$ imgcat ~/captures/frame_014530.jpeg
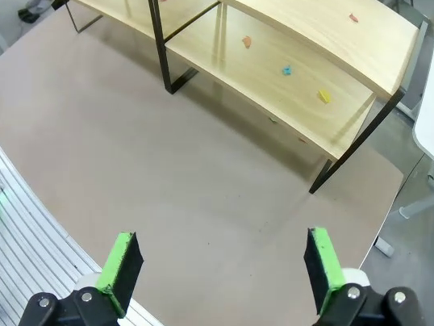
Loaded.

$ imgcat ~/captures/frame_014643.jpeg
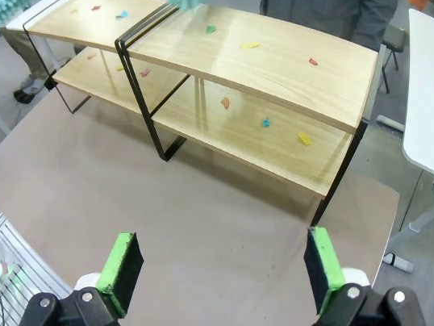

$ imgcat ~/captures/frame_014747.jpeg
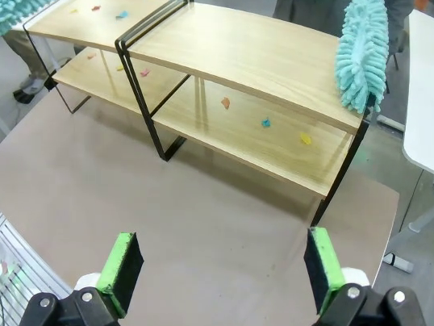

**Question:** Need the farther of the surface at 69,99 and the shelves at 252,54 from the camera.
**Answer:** The surface at 69,99.

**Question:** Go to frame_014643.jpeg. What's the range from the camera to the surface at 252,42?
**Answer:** 44.9 centimetres.

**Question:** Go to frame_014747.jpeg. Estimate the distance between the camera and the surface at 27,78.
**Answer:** 251.1 centimetres.

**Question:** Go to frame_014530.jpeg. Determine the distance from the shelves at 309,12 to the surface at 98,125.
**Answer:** 52.0 centimetres.

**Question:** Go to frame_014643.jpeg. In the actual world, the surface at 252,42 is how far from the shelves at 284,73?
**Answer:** 9.4 centimetres.

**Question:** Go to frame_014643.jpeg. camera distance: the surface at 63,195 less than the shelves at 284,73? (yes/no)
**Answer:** No.

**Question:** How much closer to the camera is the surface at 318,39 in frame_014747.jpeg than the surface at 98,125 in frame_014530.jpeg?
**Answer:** 19.6 centimetres.

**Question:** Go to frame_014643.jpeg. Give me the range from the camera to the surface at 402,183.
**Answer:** 147.8 centimetres.

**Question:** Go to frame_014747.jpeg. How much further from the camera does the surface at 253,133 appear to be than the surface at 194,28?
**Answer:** 8.6 centimetres.

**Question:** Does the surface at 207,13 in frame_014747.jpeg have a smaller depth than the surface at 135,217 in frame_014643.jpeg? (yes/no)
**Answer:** Yes.

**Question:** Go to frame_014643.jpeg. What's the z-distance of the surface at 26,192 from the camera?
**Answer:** 72.4 centimetres.

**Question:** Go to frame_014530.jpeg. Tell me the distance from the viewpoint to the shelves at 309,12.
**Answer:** 34.1 centimetres.

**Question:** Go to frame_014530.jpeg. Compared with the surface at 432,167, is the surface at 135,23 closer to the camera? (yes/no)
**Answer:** Yes.

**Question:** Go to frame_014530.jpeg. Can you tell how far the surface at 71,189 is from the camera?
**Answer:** 58.3 centimetres.

